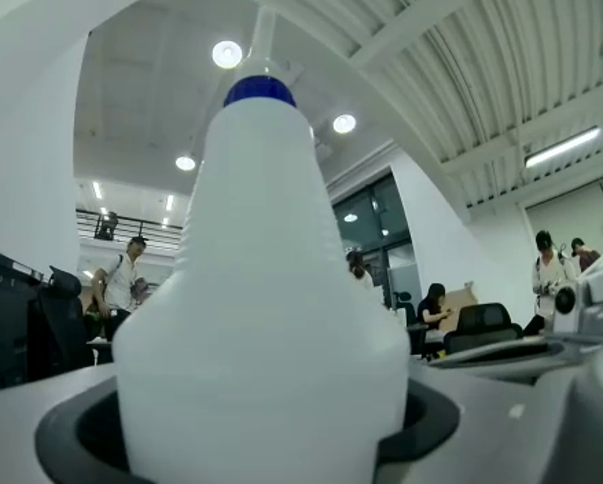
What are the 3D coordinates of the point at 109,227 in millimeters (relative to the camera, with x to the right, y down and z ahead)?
(-5062, -503, 4107)

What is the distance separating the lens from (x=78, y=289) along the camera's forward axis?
826 mm

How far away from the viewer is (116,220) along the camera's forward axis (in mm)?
4311

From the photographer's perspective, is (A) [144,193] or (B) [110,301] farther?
(A) [144,193]

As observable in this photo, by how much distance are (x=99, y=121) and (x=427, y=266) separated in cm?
825.1

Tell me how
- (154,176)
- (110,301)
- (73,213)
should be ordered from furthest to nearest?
1. (154,176)
2. (73,213)
3. (110,301)

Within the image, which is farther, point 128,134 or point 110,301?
point 128,134

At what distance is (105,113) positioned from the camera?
3.19 metres

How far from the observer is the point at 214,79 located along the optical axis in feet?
11.47

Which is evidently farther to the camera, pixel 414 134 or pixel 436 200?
pixel 436 200

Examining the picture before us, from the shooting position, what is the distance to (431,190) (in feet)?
13.81

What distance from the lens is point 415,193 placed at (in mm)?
4485

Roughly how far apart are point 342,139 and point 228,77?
3.14 m

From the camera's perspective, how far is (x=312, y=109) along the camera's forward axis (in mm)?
4429

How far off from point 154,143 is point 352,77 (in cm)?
548.4

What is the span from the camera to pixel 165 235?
5258 millimetres

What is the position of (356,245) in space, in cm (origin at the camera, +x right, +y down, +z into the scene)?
(155.5, 8.7, 590.9)

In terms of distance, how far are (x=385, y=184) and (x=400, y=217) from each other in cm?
103.9

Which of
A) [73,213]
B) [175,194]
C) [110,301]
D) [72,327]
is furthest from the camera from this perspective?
[175,194]

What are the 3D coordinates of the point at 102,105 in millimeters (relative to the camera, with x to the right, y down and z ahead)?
(-4356, -3360, 2996)

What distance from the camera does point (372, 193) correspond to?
5.77 metres

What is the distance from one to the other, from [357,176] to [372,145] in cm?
93.9

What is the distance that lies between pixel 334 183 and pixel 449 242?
135.83 inches
